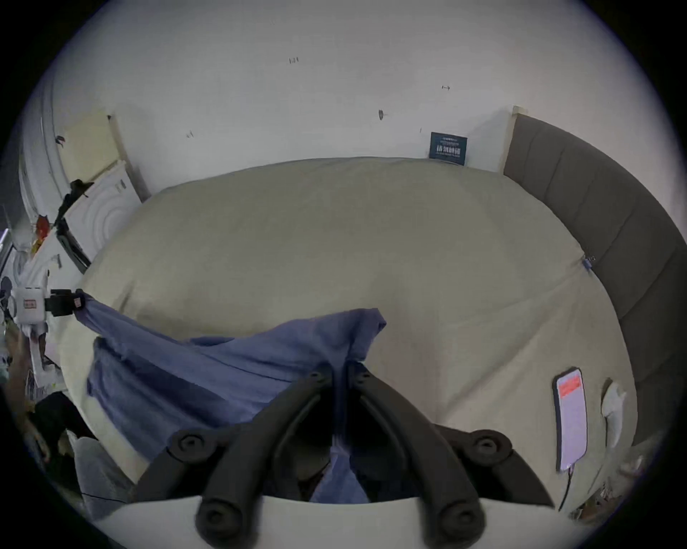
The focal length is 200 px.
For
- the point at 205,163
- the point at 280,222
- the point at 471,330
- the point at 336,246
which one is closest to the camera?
the point at 471,330

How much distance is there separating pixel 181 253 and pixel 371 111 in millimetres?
843

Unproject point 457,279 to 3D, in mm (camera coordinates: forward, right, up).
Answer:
(295, 183, -7)

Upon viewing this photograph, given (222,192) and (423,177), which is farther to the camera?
(222,192)

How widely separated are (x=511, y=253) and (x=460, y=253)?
0.126m

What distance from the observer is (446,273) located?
305 millimetres

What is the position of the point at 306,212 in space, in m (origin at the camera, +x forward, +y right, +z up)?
(0.454, -0.086, 0.146)

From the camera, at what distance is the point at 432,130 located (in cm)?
67.4

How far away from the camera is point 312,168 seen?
2.229 ft

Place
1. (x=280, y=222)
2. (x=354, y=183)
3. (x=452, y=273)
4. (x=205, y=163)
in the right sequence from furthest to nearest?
(x=205, y=163) > (x=354, y=183) > (x=280, y=222) > (x=452, y=273)

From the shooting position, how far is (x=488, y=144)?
650 millimetres

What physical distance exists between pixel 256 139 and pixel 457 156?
0.936 m

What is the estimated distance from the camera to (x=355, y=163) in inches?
27.06

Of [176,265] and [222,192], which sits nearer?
[176,265]

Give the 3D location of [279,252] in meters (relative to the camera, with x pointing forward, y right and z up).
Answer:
(0.364, -0.119, 0.041)

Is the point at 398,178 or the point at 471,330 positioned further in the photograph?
the point at 398,178

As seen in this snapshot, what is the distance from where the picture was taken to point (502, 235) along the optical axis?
355 mm

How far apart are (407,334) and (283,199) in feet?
1.503

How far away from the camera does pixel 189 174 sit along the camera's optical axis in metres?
0.876

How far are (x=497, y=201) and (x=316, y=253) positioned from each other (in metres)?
0.538

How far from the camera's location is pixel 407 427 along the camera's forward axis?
0.050m

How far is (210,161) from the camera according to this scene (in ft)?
2.718

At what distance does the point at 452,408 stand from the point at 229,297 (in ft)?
1.163
